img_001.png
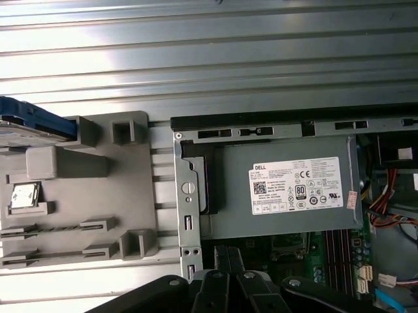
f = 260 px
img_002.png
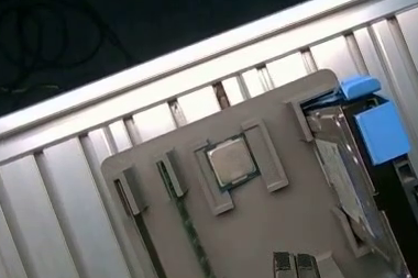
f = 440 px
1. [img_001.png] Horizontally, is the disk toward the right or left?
left
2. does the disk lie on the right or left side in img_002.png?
right
